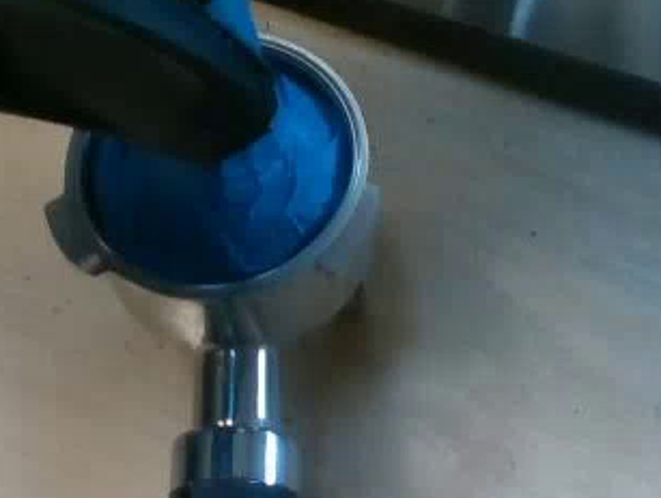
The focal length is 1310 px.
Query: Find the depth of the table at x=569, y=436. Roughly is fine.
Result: Roughly 29 cm.
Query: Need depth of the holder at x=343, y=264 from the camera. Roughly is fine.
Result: Roughly 26 cm.
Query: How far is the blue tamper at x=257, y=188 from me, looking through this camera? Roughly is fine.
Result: Roughly 25 cm.
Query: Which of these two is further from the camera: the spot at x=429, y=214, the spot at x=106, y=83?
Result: The spot at x=429, y=214.
